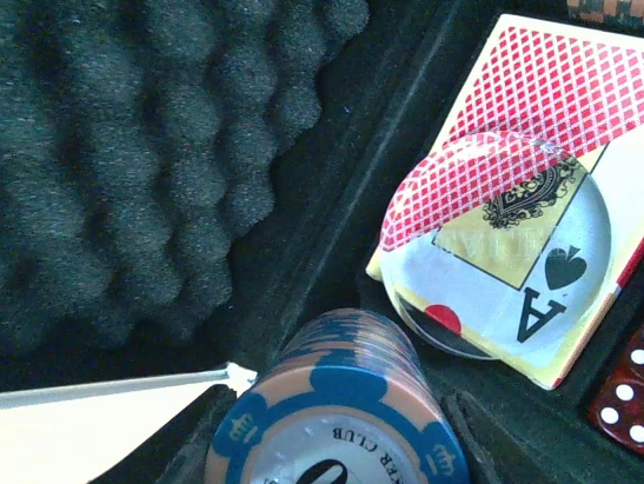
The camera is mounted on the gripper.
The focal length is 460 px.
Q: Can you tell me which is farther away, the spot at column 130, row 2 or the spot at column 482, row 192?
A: the spot at column 482, row 192
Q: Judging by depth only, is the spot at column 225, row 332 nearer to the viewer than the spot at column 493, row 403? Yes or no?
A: no
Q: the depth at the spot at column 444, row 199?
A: 13 cm
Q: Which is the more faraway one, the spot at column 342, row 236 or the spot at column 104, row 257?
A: the spot at column 342, row 236
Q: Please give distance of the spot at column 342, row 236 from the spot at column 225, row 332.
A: 5 cm
